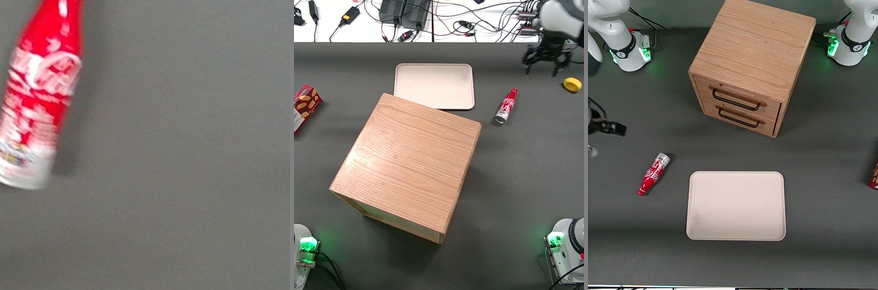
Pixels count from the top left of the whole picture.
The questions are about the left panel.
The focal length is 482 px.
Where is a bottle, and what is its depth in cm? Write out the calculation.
Pixel: (40, 76)
Edge pixels: (10, 61), (77, 78)
Size in pixels = sqrt((77 - 10)^2 + (78 - 61)^2) = 69 px
True size: about 5.4 cm
Depth = focal length * true size / size in pixels = 482 * 5.4 / 69 = 37.7 cm
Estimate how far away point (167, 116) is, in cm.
42.6
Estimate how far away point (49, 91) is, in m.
0.37
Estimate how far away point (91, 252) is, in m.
0.46
